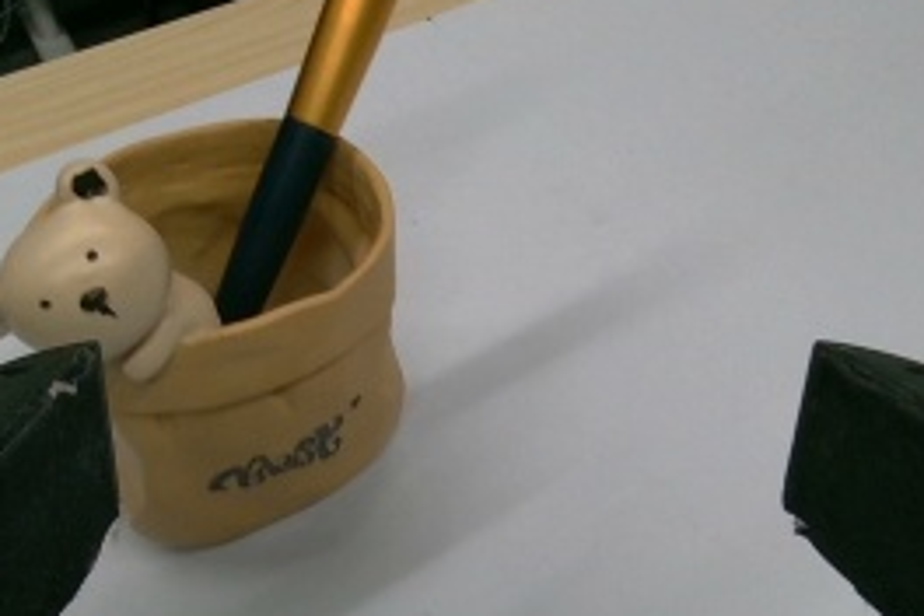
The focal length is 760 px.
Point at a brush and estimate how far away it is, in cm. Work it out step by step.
Position in the image: (313, 127)
Opposite edges: (281, 122), (333, 144)
Apparent span = √((333 − 281)² + (144 − 122)²) = 56 px
True span ≈ 1.2 cm
Depth = focal length × true span ÷ apparent span = 760 × 1.2 ÷ 56 = 16.3 cm
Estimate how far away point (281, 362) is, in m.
0.151
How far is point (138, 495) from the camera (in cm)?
17.3
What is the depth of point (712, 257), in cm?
25.3
